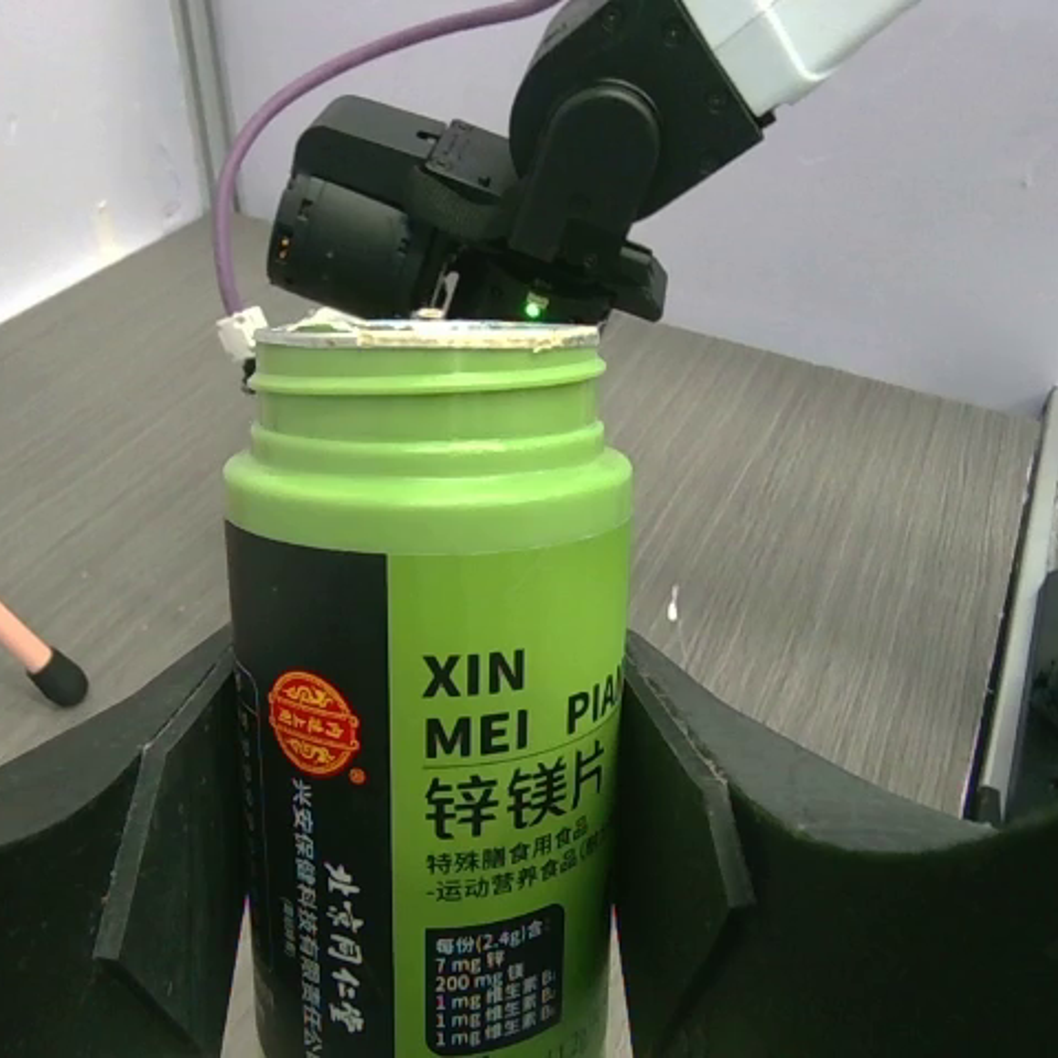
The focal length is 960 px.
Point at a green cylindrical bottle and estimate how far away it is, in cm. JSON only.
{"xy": [428, 486], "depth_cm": 9.4}
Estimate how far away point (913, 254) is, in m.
0.65
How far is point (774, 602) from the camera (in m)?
0.50
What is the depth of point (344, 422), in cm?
9.5
